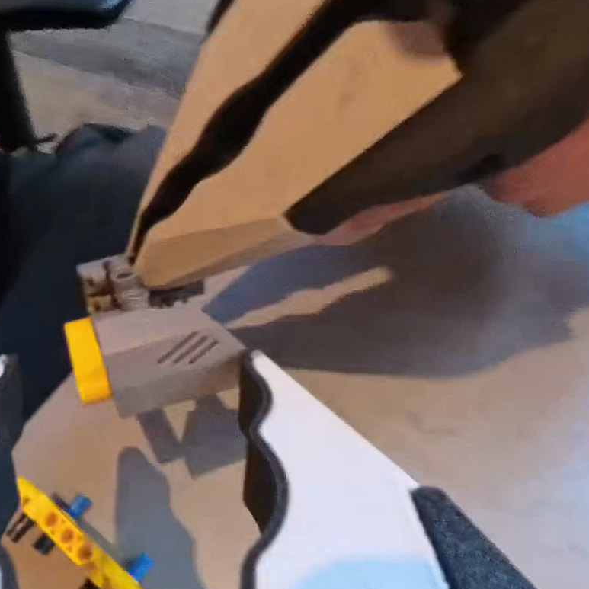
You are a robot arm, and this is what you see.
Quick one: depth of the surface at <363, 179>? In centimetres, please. It's 13.6 centimetres away.
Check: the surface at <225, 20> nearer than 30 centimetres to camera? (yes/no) Yes.
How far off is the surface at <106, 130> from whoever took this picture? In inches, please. It's 19.4 inches away.
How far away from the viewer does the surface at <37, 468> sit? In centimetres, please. Approximately 20.3 centimetres.
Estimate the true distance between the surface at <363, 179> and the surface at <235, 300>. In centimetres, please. Straight line: 11.5 centimetres.
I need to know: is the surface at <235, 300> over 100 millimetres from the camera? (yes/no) Yes.
